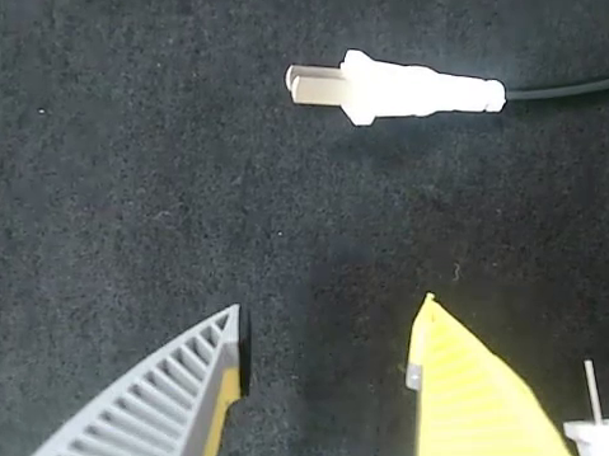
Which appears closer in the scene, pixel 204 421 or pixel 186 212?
pixel 204 421

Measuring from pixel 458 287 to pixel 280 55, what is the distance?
0.253 feet

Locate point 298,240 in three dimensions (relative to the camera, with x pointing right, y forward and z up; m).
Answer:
(-0.002, 0.154, -0.003)

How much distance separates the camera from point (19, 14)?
0.159 meters

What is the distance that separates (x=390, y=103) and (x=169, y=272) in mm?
72

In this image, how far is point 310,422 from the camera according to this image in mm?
152

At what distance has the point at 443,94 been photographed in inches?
5.74

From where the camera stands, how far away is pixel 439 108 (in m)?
0.148

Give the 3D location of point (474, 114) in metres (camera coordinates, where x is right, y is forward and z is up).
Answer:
(0.044, 0.153, 0.029)

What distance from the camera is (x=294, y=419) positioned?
152 mm

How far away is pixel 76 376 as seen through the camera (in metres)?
0.154

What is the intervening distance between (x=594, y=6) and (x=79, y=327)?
0.159 meters

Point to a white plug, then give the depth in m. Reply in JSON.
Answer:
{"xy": [396, 89], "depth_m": 0.144}

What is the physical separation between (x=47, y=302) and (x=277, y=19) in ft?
0.325

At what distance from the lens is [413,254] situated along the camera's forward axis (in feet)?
0.500

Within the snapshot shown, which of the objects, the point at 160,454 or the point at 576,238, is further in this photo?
the point at 576,238

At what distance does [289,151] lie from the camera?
6.09 inches
